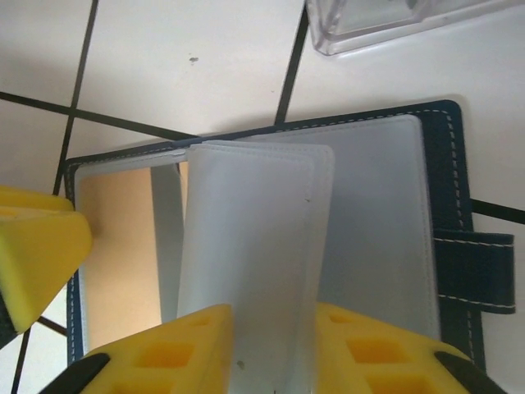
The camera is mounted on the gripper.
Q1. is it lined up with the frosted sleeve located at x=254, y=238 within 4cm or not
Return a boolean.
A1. True

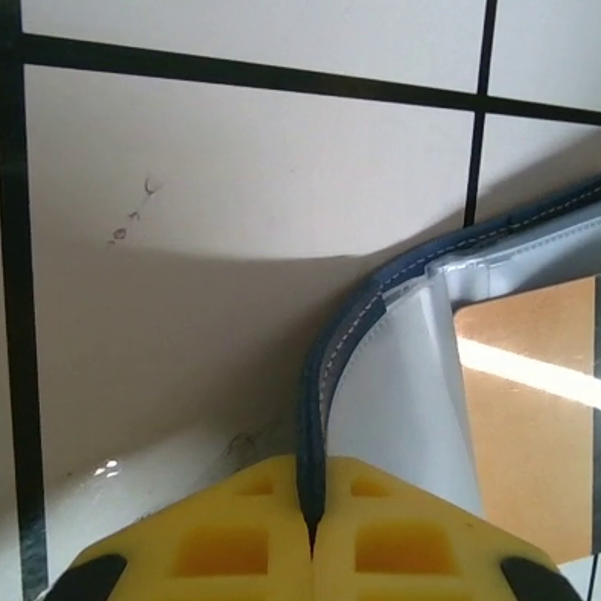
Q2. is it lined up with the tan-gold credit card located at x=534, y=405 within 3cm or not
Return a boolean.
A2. False

